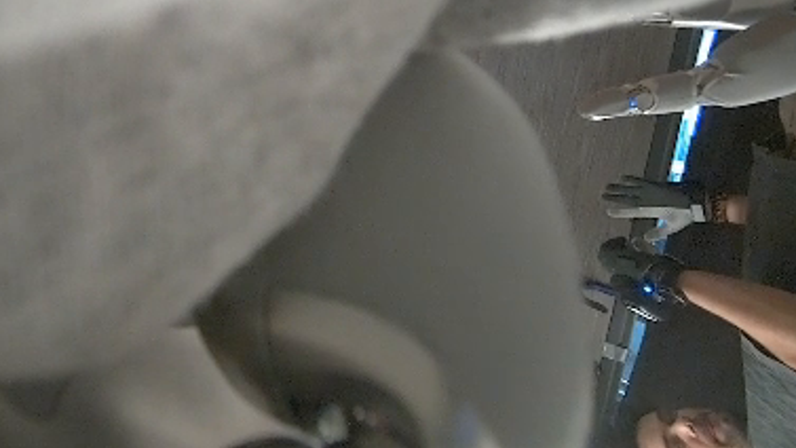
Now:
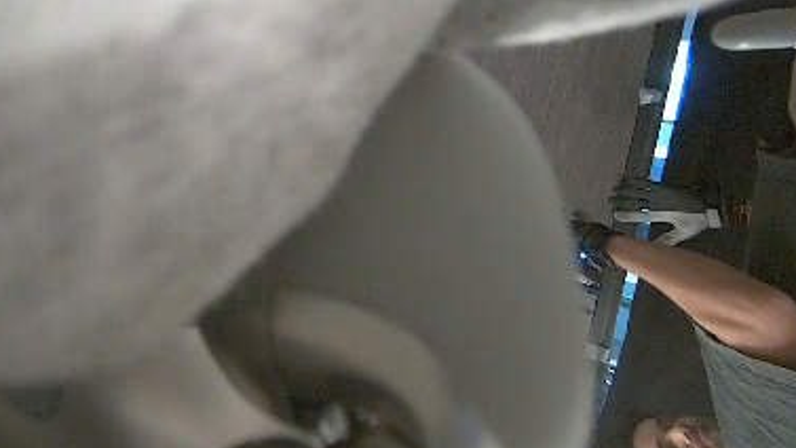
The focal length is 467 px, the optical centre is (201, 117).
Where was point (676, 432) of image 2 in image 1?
[680, 425]
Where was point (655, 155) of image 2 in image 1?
[673, 161]
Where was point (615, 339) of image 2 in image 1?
[633, 340]
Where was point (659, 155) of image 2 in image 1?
[677, 161]
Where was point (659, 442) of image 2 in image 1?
[665, 437]
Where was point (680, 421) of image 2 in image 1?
[682, 413]
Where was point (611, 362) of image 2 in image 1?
[628, 361]
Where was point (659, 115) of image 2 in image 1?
[677, 123]
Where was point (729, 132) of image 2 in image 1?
[744, 140]
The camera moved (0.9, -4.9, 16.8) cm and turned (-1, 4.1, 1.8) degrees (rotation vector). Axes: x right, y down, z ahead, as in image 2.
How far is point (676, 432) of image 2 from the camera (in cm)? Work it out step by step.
In image 1: (680, 425)
Lens distortion: small, but non-square pixels can throw off triangulation
Depth ~ 128.8 cm
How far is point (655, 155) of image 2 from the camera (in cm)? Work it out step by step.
In image 1: (673, 161)
Lens distortion: small
Corrected for the turn = (673, 161) rotated by (1, -4.1, -1.8) degrees = (610, 137)
Shift in x = 610 - 655 = -45 px
Pixels from centre = 610 - 201 = 409 px
Depth = (focal length * move right - pixels from centre * move ahead) / shift = (467 * 0.9 - 409 * 16.8) / (-45) = (420.3 - 6871.2) / (-45) = -6450.9 / (-45) = 143.4 cm
